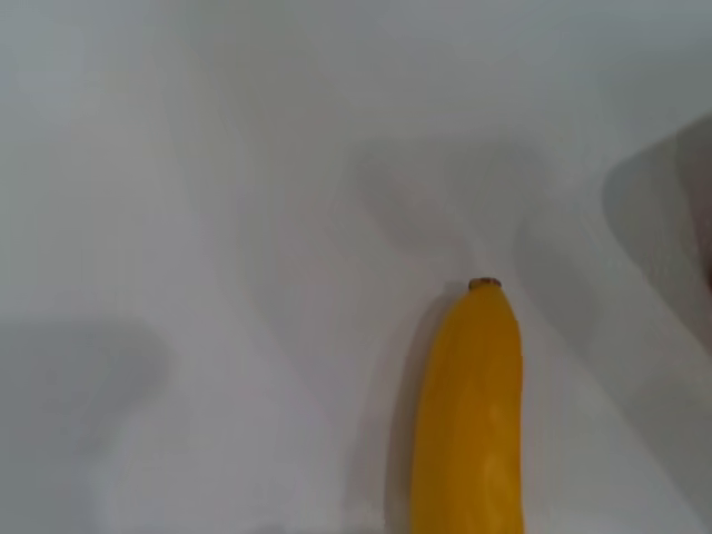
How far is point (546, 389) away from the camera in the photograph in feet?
0.947

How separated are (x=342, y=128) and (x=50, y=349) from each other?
15.2cm

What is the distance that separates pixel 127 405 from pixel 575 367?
18.5 centimetres

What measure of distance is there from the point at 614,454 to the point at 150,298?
0.660ft

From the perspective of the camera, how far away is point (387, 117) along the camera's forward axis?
31.2cm

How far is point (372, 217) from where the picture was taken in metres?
0.295

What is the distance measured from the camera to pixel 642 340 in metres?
0.305

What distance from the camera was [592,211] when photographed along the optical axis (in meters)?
0.320

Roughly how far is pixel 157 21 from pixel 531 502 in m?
0.259

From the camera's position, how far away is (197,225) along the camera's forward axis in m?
0.279

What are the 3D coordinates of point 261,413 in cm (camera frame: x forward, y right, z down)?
(26.3, -3.4, 5.6)

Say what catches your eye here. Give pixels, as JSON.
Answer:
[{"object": "banana", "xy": [467, 423]}]

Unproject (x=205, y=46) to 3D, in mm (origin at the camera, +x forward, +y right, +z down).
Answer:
(304, -64, -100)

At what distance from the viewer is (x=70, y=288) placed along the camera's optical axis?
26.3 centimetres

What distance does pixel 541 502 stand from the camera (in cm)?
27.4
